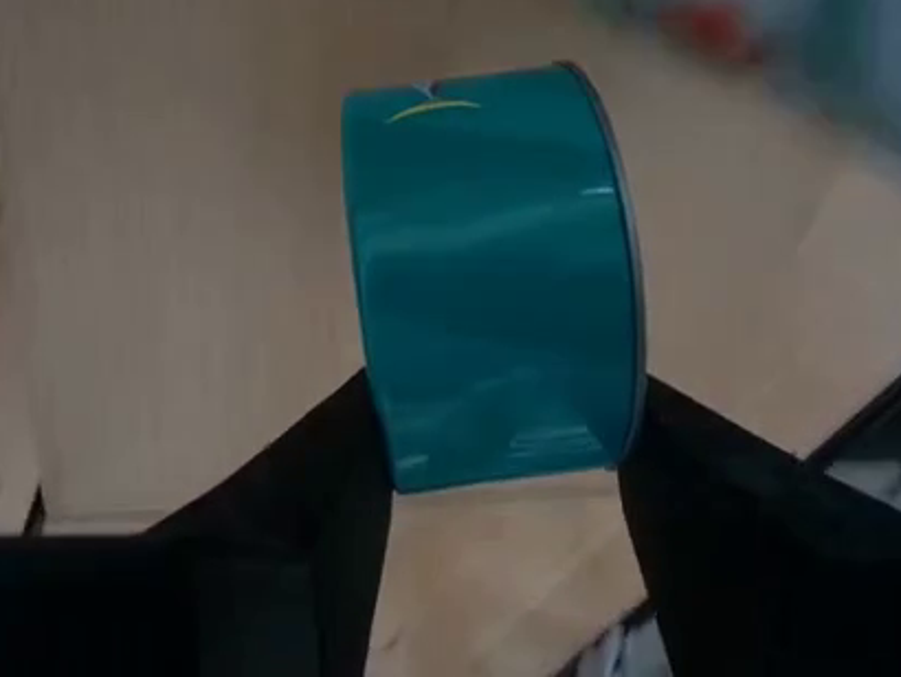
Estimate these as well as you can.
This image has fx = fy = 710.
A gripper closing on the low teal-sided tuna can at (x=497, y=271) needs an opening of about 35 millimeters.
